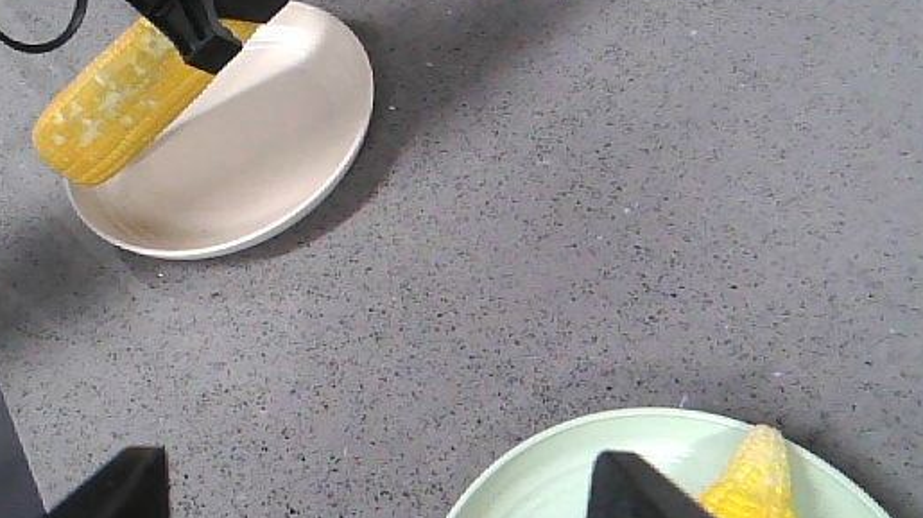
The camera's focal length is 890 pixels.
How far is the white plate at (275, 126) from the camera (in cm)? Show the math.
Physical size ≈ 17.2 cm
Edges: (124, 248), (364, 55)
Size in the image = √((364 - 124)² + (248 - 55)²) = 308 px
Depth = focal length · physical size / size in the image = 890 · 17.2 / 308 = 49.7 cm
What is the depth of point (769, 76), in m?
0.47
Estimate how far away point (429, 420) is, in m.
0.41
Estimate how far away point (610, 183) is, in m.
0.45
